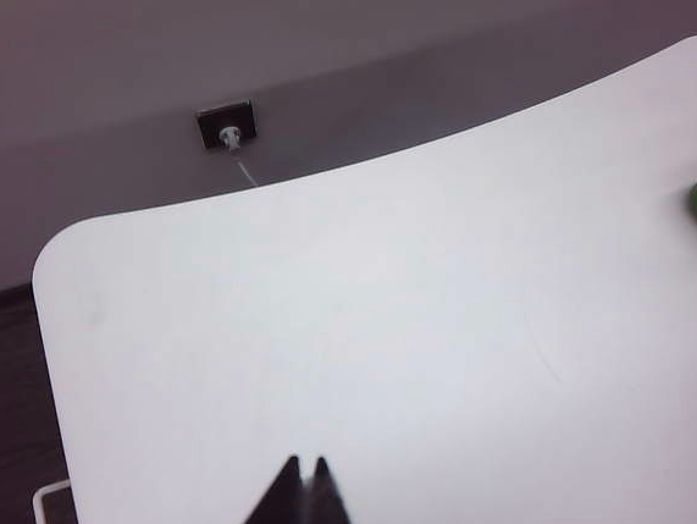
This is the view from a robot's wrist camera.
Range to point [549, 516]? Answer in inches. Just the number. 14.7
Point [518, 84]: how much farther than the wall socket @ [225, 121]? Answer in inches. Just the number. 7.4
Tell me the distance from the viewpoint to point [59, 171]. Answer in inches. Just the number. 34.5
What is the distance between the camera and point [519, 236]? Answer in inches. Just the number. 18.5
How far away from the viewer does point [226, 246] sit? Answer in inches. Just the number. 17.9
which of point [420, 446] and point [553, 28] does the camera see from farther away point [553, 28]
